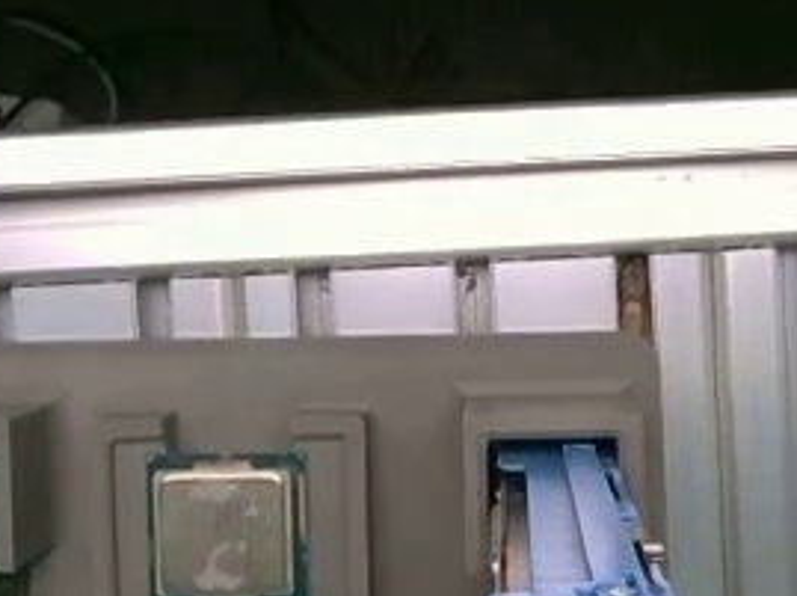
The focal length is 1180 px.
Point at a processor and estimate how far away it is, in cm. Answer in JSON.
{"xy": [226, 532], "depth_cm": 27.2}
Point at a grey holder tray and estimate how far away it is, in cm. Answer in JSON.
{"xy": [392, 392], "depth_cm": 28.4}
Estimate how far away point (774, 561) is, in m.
0.296
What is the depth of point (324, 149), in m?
0.291
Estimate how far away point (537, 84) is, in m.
1.116
